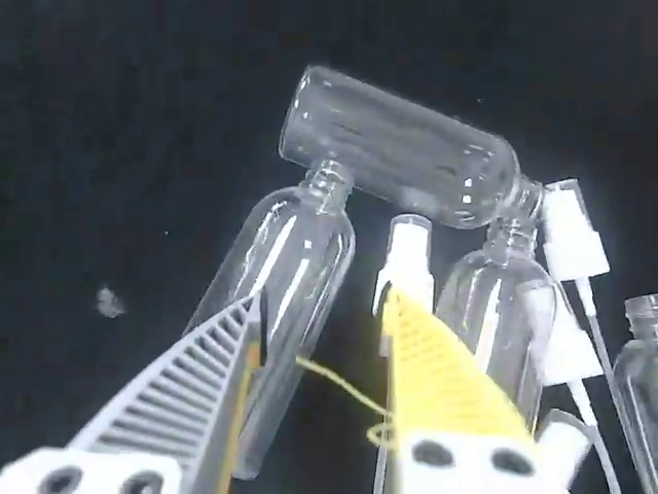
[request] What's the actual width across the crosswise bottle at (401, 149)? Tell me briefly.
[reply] Measured across, the crosswise bottle at (401, 149) comes to 3.9cm.
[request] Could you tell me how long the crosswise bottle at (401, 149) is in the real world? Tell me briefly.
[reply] Based on the photo, the length of the crosswise bottle at (401, 149) is estimated at 9.4cm.
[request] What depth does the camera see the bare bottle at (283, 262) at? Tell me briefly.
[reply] In this image, the depth of the bare bottle at (283, 262) is roughly 15.9cm.
